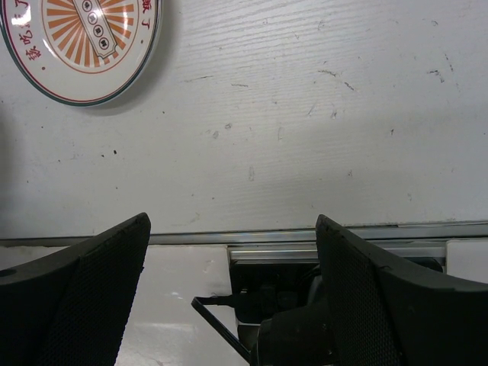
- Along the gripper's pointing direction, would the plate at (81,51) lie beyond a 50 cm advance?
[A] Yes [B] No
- B
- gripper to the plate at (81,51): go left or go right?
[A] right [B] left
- B
